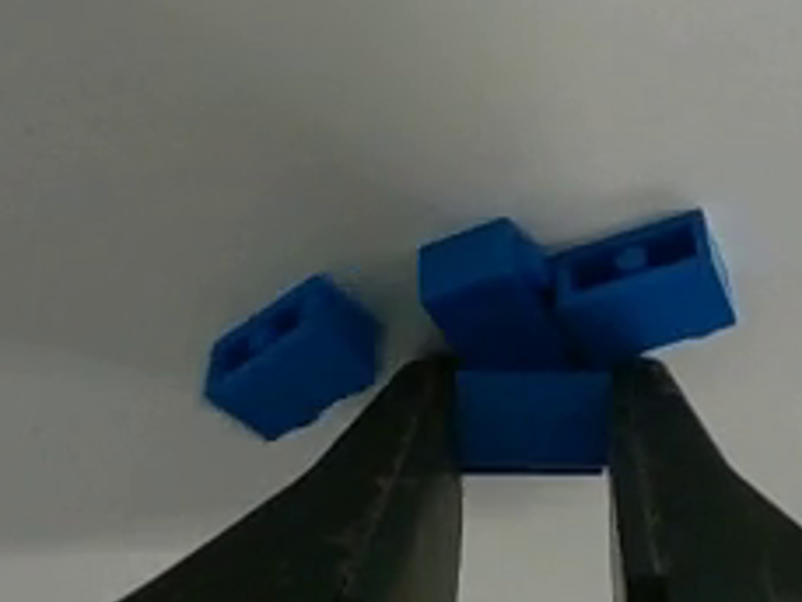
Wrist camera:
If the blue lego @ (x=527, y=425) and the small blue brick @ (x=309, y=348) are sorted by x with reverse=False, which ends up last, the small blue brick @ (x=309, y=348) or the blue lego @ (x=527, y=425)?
the blue lego
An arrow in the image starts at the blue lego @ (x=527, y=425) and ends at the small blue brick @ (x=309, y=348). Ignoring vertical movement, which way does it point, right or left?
left
